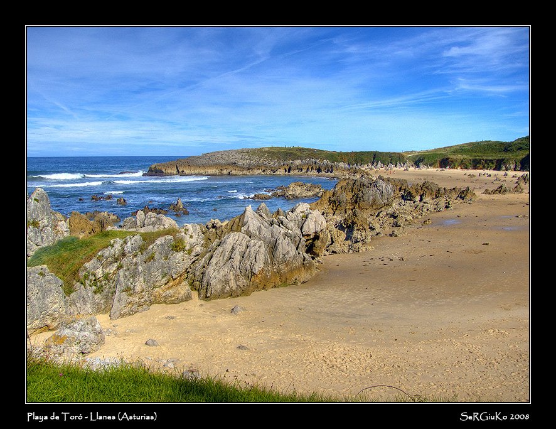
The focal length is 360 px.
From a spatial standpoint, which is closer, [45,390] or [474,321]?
[45,390]

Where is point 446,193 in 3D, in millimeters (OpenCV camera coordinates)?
(17332, -2130, 36562)

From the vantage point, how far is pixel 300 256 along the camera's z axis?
15516 mm

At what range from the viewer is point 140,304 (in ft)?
38.3

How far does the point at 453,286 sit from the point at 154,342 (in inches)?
443

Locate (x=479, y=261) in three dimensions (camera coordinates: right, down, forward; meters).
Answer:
(9.52, 2.22, 16.77)

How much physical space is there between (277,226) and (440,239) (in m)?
11.0

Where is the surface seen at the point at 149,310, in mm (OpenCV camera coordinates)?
(-4249, 3163, 11711)

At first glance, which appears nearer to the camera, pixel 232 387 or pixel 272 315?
pixel 232 387

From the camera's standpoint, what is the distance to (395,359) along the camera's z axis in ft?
27.6

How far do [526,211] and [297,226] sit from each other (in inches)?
822

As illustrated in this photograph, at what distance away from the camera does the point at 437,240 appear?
21172mm

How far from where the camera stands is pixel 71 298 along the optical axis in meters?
10.4

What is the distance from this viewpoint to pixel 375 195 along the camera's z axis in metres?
34.0

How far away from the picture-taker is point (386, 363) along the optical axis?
820 cm

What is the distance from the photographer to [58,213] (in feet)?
48.9

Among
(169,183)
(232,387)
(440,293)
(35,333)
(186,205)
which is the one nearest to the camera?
(232,387)

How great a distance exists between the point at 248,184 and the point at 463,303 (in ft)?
180

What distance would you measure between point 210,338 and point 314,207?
2209 cm

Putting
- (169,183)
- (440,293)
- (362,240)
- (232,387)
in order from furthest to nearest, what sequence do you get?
(169,183), (362,240), (440,293), (232,387)

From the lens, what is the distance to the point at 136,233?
494 inches

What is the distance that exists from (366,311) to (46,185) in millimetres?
60481

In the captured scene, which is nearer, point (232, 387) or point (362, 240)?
point (232, 387)
